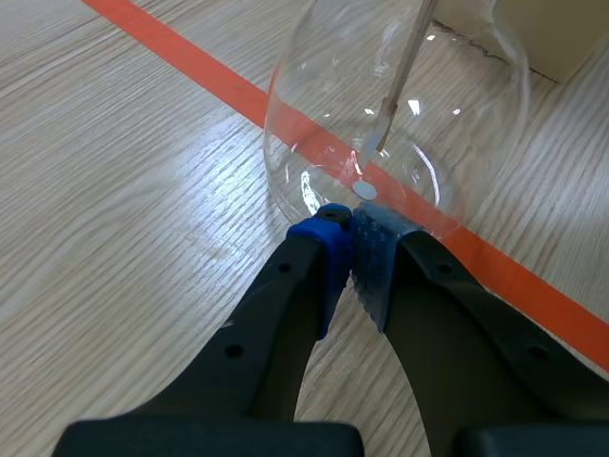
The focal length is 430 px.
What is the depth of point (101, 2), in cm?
24.7
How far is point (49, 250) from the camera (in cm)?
17.0
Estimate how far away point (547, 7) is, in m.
0.235
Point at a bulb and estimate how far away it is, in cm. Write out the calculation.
Location: (458, 123)
Edge pixels: (281, 57), (510, 150)
Apparent size = sqrt((510 - 281)**2 + (150 - 57)**2) = 247 px
Real size ~ 13.4 cm
Depth = focal length * real size / apparent size = 430 * 13.4 / 247 = 23.3 cm
